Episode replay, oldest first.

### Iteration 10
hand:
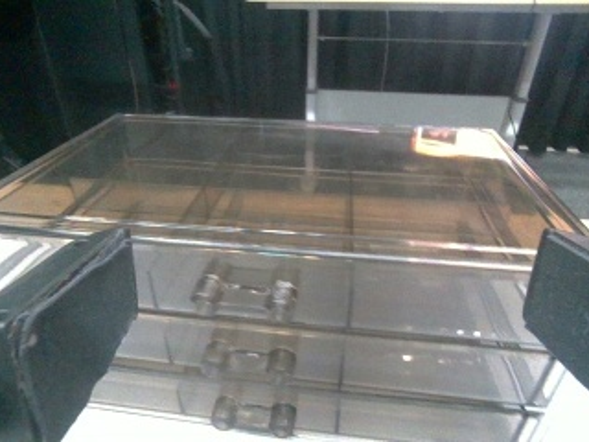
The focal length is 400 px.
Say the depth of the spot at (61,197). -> 19 centimeters, roughly.
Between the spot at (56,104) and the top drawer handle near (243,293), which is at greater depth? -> I'd go with the spot at (56,104).
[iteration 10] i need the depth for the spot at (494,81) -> About 167 centimeters.

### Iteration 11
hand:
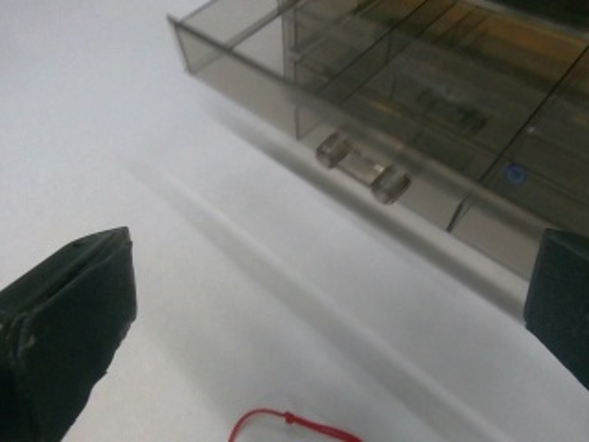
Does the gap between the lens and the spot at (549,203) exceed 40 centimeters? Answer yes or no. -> No
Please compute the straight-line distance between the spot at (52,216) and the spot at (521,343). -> 26 centimeters or so.

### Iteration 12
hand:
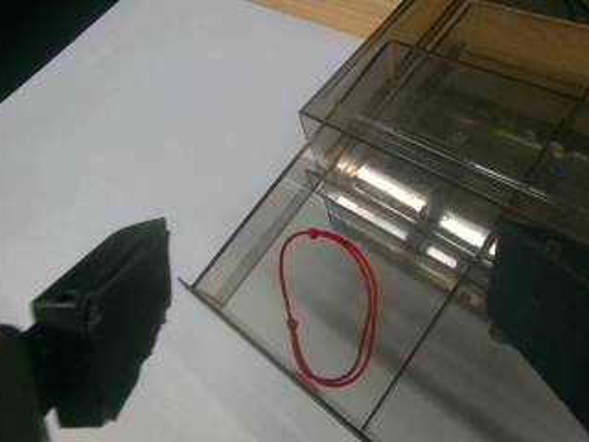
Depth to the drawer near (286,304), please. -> It's roughly 23 centimeters from the lens.
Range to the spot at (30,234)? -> It's 30 centimeters away.
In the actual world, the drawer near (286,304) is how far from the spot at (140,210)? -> Somewhere around 13 centimeters.
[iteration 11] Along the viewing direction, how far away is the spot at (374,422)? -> 17 centimeters.
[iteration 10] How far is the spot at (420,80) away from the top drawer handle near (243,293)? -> Approximately 178 centimeters.

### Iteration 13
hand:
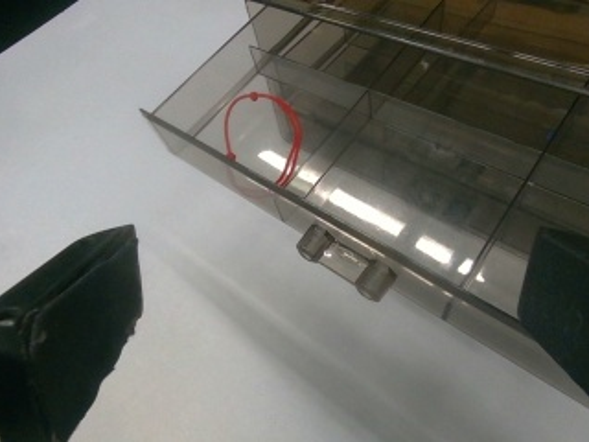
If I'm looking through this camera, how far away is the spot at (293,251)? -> It's about 24 centimeters away.
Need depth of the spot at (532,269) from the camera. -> About 9 centimeters.
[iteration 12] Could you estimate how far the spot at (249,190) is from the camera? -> Approximately 28 centimeters.
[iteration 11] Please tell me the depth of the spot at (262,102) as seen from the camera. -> It's 17 centimeters away.
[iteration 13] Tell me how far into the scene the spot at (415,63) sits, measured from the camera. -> Roughly 17 centimeters.
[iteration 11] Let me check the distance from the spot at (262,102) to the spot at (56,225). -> Looks like 15 centimeters.
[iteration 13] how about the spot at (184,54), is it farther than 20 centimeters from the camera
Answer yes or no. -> Yes
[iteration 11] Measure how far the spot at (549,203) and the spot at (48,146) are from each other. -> Estimated: 31 centimeters.
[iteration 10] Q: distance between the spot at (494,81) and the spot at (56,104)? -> approx 165 centimeters
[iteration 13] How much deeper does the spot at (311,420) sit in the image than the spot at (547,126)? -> My estimate is 4 centimeters.
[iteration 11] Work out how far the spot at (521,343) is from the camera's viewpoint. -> Estimated at 19 centimeters.
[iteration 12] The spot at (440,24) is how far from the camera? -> Its depth is about 20 centimeters.
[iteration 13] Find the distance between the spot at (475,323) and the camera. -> Approximately 12 centimeters.
